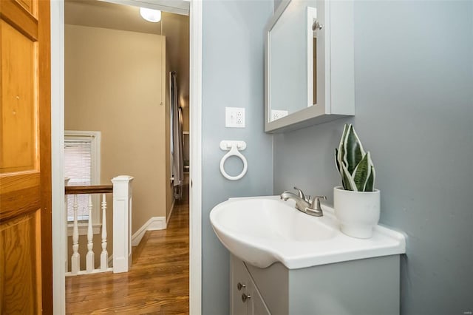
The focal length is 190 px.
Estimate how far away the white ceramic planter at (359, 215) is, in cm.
50.7
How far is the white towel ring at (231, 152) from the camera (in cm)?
114.9
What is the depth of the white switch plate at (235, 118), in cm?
117.5
